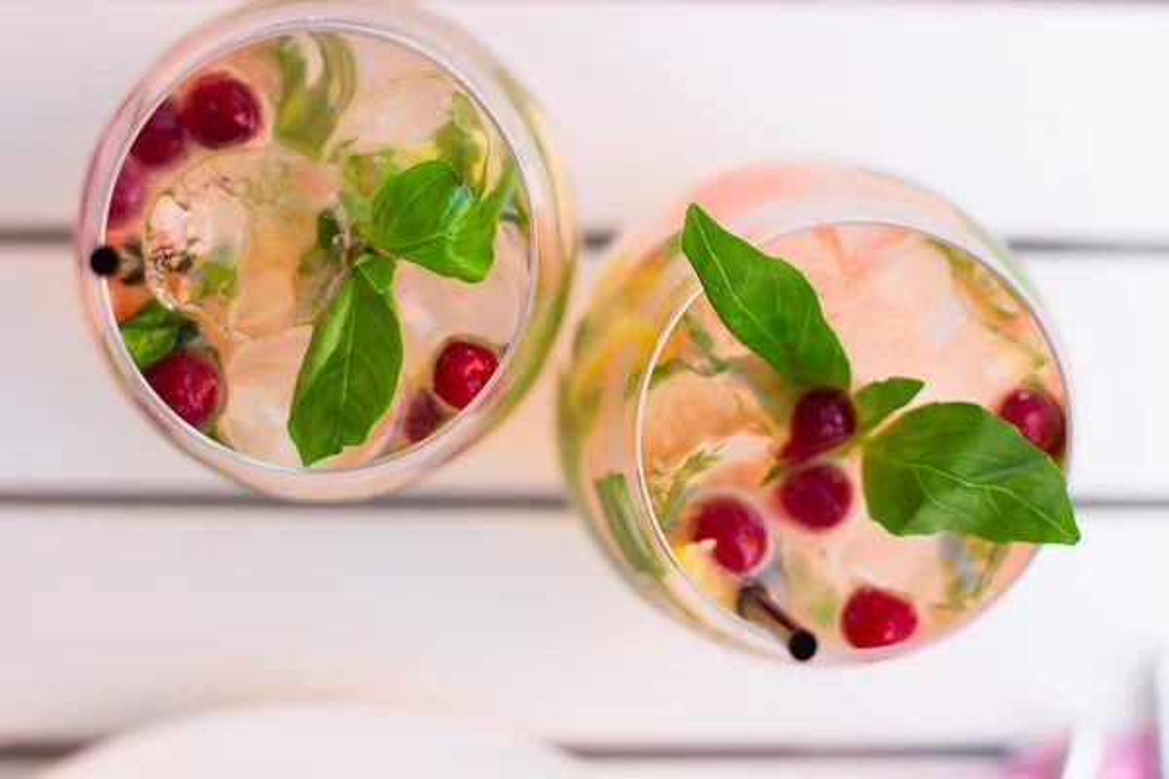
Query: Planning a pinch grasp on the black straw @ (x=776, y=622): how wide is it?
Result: Around 0.005m
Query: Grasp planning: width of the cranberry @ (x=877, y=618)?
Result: Around 0.015m
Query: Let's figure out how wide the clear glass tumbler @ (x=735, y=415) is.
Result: Around 0.094m
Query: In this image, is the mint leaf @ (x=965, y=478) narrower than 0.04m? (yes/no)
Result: Yes
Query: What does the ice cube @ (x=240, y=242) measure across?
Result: Around 0.035m
